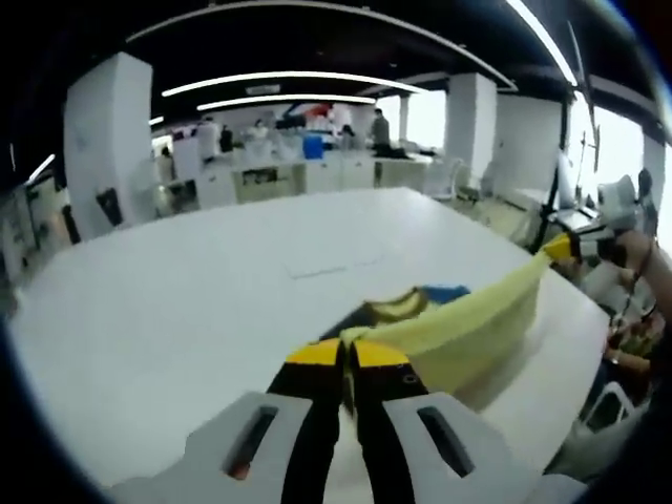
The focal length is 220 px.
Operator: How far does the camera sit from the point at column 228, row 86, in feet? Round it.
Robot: The z-distance from the camera to the point at column 228, row 86 is 14 ft.
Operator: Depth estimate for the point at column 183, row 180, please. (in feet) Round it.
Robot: From the lens, the point at column 183, row 180 is about 6 ft away.
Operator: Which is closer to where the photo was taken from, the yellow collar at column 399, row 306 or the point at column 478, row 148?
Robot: Comparing how far the yellow collar at column 399, row 306 and the point at column 478, row 148 are from the camera, the nearer is the yellow collar at column 399, row 306.
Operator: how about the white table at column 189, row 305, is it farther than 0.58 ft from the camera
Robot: yes
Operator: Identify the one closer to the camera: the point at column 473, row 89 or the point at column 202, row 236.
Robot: Between the point at column 473, row 89 and the point at column 202, row 236, the lens is nearest to the point at column 202, row 236.
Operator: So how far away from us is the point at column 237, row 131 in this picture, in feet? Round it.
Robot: The range from the camera to the point at column 237, row 131 is 18 ft.
